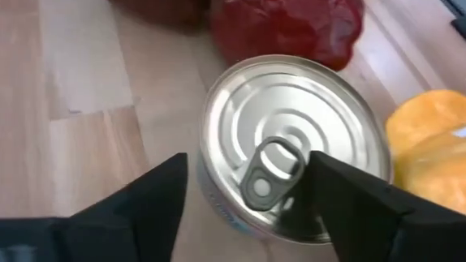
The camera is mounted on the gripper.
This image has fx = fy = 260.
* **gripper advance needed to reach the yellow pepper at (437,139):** 15 millimeters
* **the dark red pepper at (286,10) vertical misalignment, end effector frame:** up: 61 millimeters
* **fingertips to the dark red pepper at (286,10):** 74 millimeters
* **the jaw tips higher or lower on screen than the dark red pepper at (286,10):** lower
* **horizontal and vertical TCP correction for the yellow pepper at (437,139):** right: 88 millimeters / up: 4 millimeters
